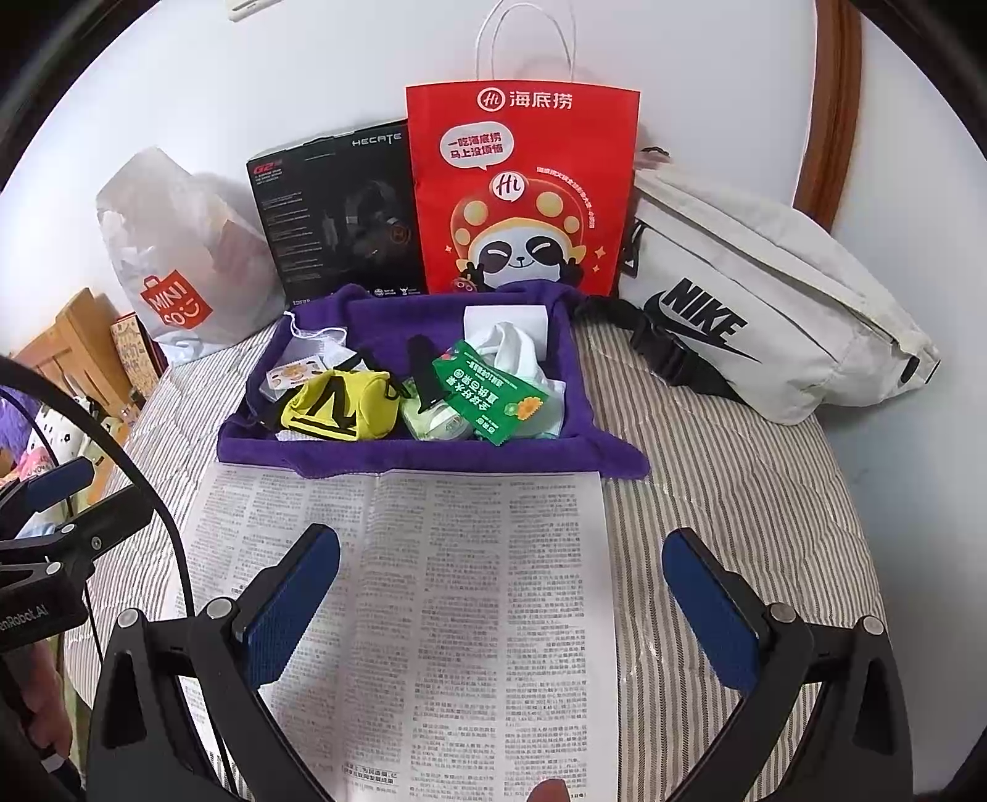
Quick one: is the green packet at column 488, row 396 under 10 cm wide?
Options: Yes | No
Yes
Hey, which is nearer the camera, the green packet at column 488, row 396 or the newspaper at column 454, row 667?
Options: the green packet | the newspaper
the newspaper
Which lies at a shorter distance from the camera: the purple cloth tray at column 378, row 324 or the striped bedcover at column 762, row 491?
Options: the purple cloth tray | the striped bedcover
the striped bedcover
